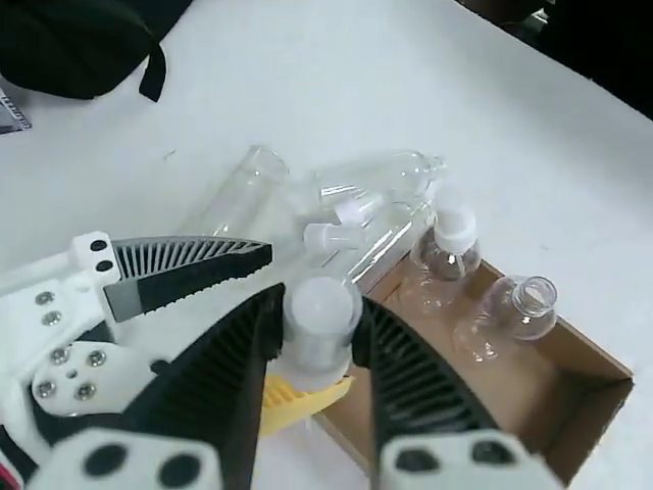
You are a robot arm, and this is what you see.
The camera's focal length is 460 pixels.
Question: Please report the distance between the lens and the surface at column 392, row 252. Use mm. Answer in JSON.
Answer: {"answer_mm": 386}

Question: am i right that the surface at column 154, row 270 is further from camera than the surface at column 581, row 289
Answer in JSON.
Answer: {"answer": false}

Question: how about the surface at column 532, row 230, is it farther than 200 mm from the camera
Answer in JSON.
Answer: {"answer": true}

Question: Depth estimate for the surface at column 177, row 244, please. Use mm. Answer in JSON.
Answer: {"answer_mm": 205}

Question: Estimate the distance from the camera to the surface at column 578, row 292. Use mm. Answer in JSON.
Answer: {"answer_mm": 361}

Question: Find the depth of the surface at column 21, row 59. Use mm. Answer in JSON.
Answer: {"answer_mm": 442}

